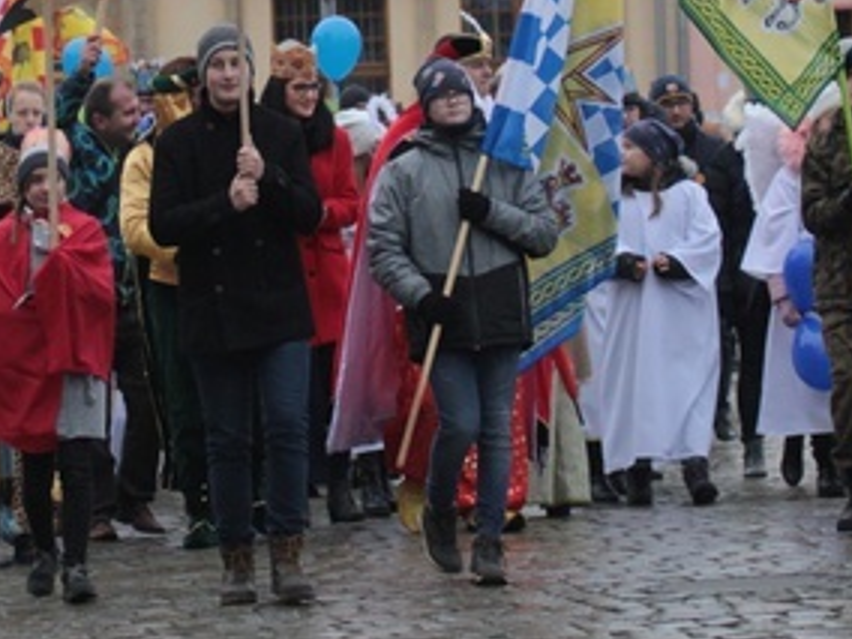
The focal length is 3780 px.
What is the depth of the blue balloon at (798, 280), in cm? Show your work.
Edges: (800, 234), (802, 317)
Real size ~ 36.3 cm
Size in pixels = sqrt((802 - 800)**2 + (317 - 234)**2) = 83 px
Depth = focal length * real size / size in pixels = 3780 * 36.3 / 83 = 1653.2 cm
